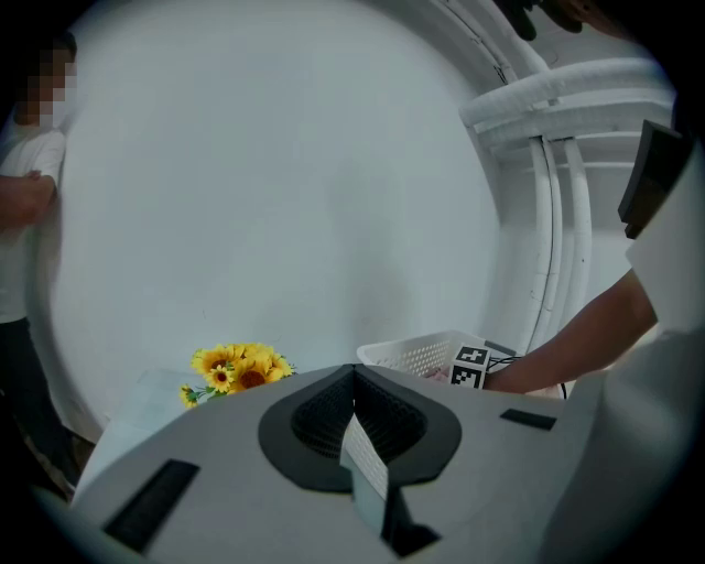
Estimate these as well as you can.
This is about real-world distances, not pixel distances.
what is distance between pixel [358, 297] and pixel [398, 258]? That's roughly 177 millimeters.
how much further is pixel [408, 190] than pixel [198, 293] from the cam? It's 184 millimeters deeper.
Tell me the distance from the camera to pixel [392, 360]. I'd estimate 306 millimeters.
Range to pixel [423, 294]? Its depth is about 585 millimeters.
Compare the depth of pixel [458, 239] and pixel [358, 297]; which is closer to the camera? The closer one is pixel [358, 297].
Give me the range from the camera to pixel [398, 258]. The depth is 504 millimeters.
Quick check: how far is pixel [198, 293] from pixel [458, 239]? Around 894 millimeters, point to point.
